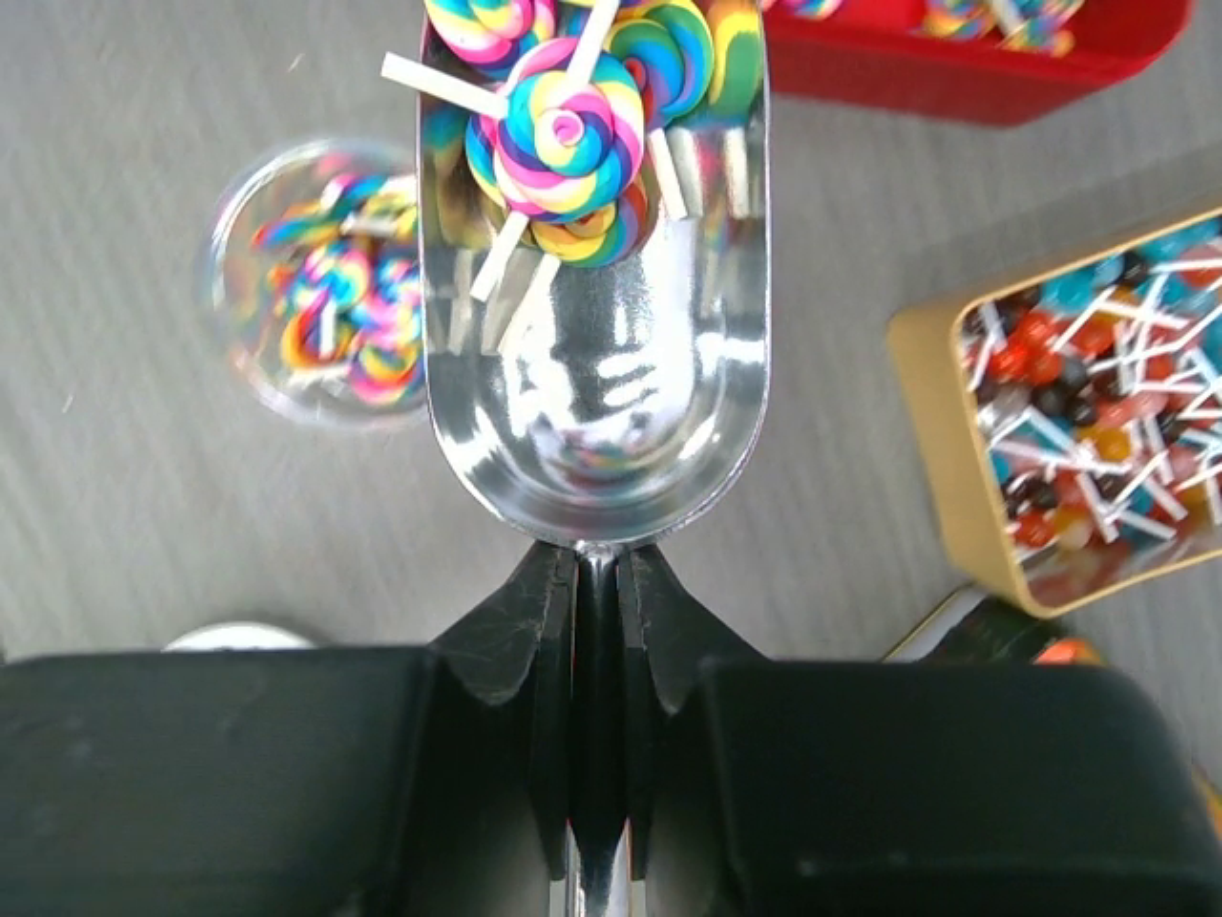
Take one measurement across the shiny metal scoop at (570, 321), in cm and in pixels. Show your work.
Actual span ≈ 5.6 cm
Opposite edges: (426, 325), (768, 317)
Apparent span = √((768 − 426)² + (325 − 317)²) = 342 px
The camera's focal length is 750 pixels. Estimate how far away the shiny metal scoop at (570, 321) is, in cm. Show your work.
Depth = focal length × actual span ÷ apparent span = 750 × 5.6 ÷ 342 = 12.3 cm
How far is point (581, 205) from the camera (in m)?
0.118
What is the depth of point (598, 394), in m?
0.128
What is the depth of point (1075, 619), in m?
0.312
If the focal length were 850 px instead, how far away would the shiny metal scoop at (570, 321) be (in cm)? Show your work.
Depth = focal length × actual span ÷ apparent span = 850 × 5.6 ÷ 342 = 13.9 cm
